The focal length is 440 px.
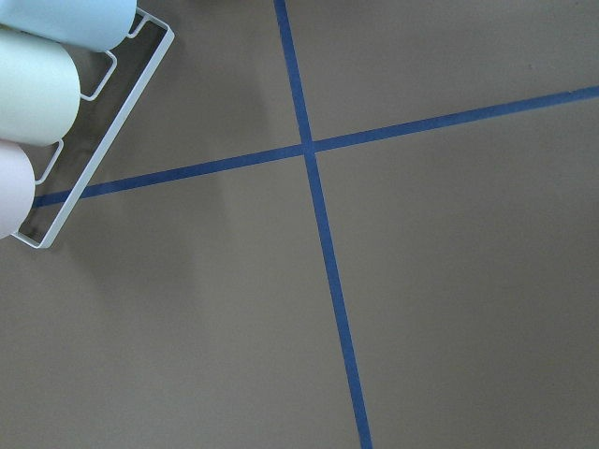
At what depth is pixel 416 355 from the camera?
379 millimetres

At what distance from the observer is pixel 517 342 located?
0.376 metres

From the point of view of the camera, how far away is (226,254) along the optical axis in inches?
15.31

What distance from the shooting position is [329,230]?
0.386 meters

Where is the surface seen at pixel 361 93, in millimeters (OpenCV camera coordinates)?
(55, -120, 390)

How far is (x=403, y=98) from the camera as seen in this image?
0.388 meters

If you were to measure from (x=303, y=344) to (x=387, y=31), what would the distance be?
0.290 m

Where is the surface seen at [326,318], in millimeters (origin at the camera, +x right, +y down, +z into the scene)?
(23, 81, 383)

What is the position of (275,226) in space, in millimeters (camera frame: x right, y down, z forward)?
(-22, 0, 388)

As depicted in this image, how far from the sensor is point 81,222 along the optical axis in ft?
1.296

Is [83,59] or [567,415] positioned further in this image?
[83,59]

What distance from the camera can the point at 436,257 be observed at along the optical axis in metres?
0.381

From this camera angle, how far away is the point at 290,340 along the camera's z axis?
1.258 feet

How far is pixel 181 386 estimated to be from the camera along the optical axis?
38.6 centimetres

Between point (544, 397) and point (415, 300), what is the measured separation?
13.7 cm

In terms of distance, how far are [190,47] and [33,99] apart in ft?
0.520

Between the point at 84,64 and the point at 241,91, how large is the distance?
0.146m

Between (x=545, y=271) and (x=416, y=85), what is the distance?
198mm

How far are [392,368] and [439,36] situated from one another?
0.297 meters
